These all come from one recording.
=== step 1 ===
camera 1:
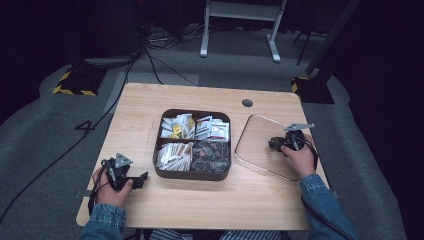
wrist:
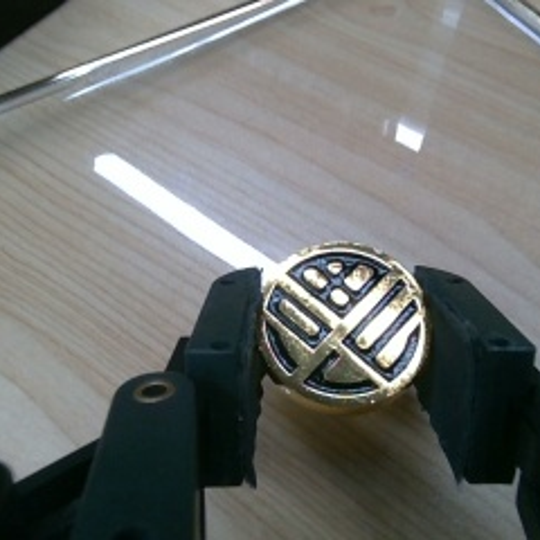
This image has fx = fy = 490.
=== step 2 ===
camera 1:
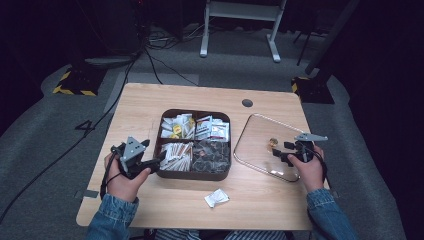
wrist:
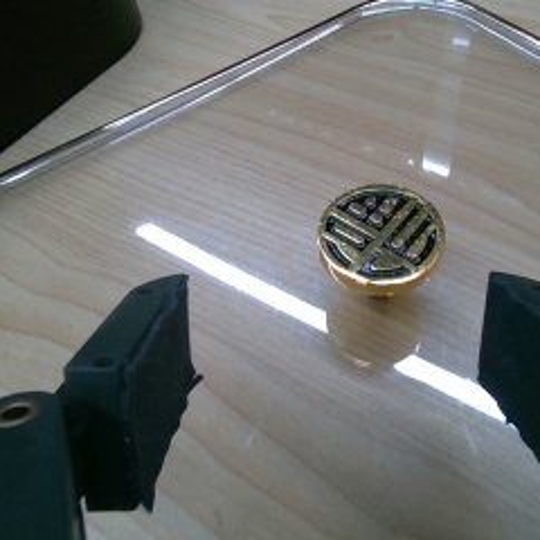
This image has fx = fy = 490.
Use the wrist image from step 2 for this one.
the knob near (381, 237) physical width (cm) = 3.2
